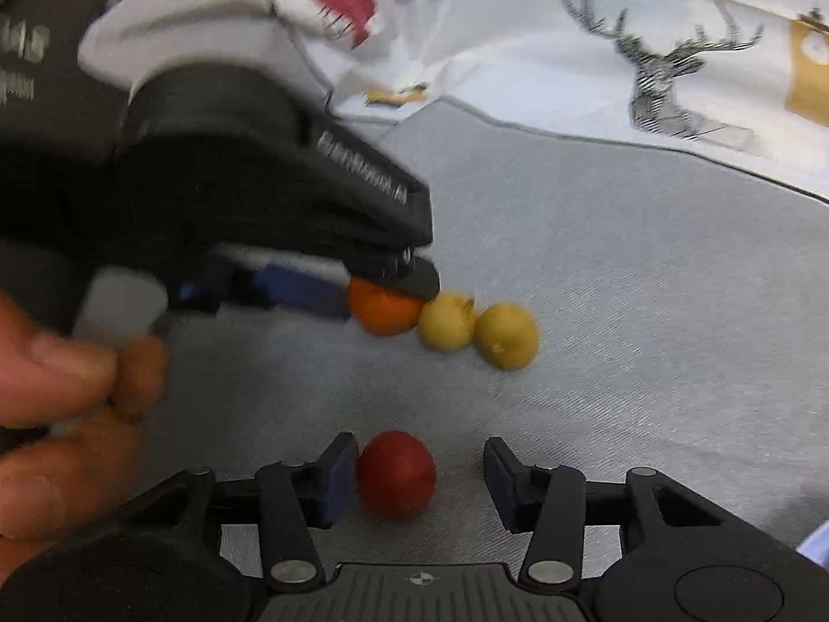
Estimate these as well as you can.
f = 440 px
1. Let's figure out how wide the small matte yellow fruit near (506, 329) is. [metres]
0.029 metres
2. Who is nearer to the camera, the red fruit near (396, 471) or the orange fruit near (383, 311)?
The red fruit
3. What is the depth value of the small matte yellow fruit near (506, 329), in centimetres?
17.9 centimetres
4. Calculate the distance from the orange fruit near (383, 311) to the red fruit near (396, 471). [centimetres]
7.6 centimetres
